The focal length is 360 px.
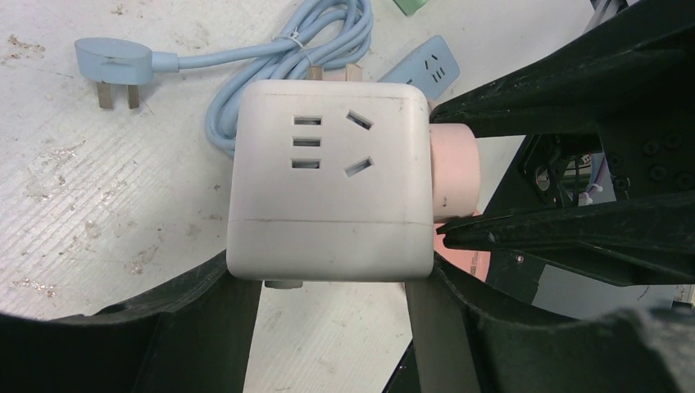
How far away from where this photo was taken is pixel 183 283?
0.092 meters

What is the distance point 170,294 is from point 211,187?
16.8cm

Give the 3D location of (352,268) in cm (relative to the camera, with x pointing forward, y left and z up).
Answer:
(9.3, -0.2, -1.8)

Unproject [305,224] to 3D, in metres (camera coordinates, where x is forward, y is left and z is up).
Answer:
(0.093, 0.011, -0.006)

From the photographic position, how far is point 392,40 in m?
0.329

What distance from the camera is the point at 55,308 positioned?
0.198 m

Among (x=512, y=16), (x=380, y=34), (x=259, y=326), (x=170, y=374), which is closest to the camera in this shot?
(x=170, y=374)

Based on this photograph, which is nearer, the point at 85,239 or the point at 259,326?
the point at 85,239

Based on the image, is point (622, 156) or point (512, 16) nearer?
point (622, 156)

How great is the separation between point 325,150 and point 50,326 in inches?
2.78

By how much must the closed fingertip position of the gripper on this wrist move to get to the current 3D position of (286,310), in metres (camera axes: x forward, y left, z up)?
(0.120, 0.040, -0.067)

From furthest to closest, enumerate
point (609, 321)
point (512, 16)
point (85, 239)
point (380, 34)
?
1. point (512, 16)
2. point (380, 34)
3. point (85, 239)
4. point (609, 321)

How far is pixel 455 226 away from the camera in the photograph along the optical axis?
11.8 cm

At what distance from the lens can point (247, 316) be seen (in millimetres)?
123

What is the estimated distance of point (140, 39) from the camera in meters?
0.223

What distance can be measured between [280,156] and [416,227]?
4.2 cm

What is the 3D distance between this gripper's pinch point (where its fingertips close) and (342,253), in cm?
5.7

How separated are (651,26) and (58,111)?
0.888 ft

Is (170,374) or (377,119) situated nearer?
(170,374)

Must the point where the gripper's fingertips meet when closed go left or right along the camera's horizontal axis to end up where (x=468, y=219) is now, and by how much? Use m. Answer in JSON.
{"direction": "right", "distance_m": 0.046}

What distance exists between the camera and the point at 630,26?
0.101 m

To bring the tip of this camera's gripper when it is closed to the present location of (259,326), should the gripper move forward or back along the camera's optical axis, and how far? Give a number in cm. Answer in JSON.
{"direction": "forward", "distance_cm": 10.8}

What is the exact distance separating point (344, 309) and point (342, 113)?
225mm

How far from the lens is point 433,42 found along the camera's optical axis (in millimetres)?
319

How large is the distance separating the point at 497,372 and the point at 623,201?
0.071 m

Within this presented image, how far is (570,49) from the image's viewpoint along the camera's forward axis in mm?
109

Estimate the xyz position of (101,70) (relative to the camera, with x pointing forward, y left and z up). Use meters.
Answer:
(0.183, 0.128, 0.069)
